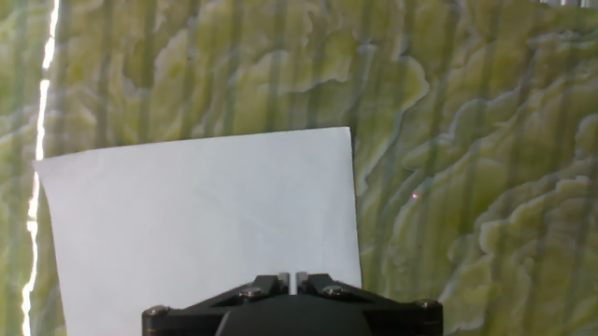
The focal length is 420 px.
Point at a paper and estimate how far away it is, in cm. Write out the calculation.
Location: (185, 216)
Endpoints: (55, 248), (355, 217)
Apparent size = √((355 − 55)² + (248 − 217)²) = 302 px
True size ≈ 29.3 cm
Depth = focal length × true size ÷ apparent size = 420 × 29.3 ÷ 302 = 40.7 cm
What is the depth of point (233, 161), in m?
0.404
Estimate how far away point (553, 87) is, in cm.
39.9
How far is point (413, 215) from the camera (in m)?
0.411
